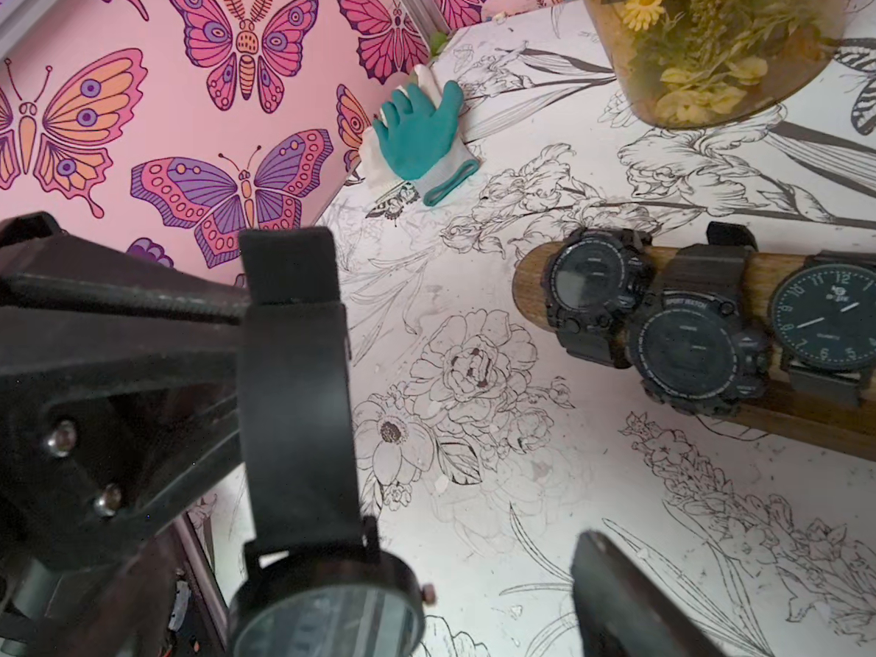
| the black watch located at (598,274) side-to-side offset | right 11.5 centimetres |
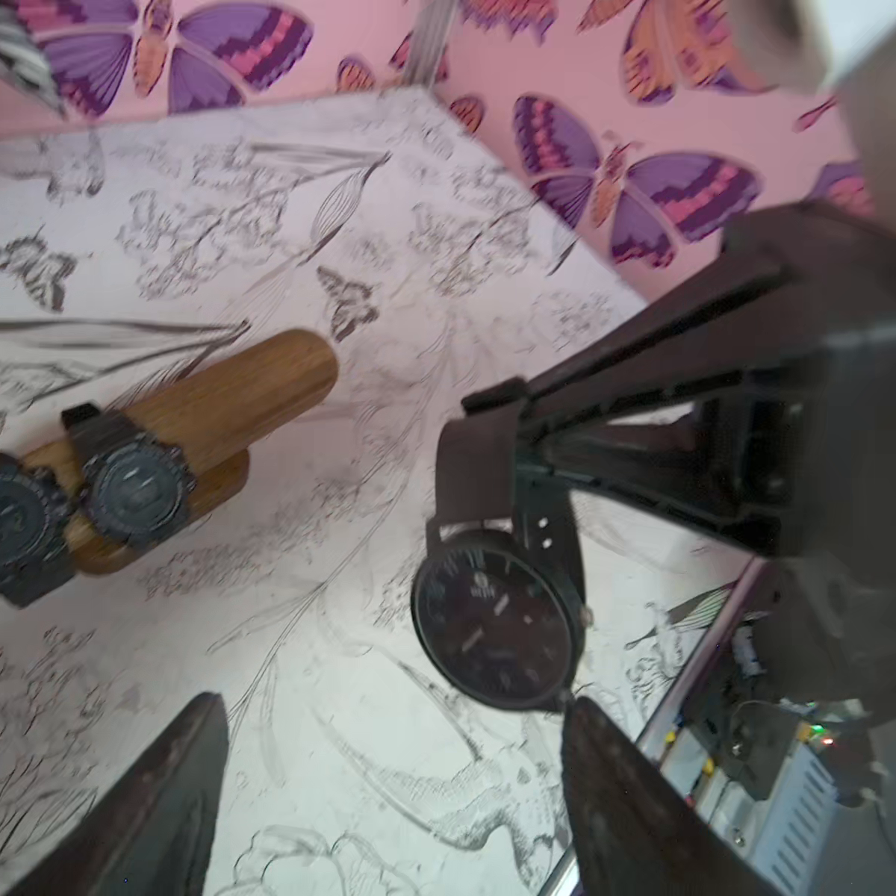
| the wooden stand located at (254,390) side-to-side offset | left 8.9 centimetres |
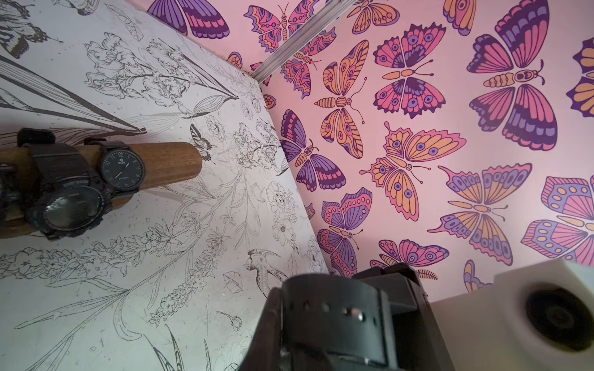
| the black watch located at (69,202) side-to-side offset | left 17.3 centimetres |
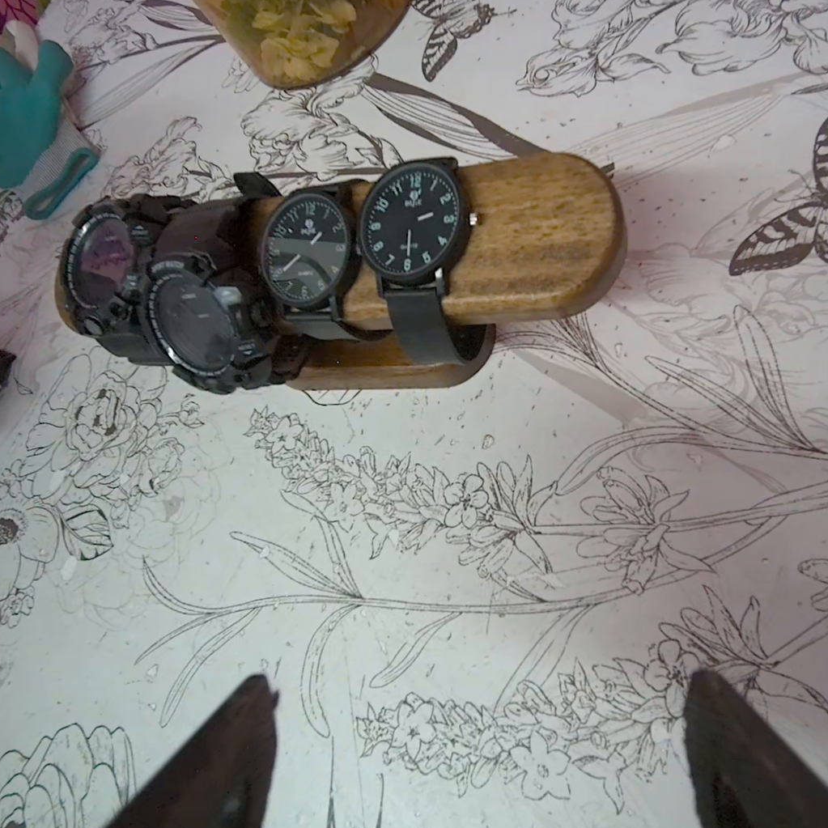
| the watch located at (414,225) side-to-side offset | left 2.4 centimetres |
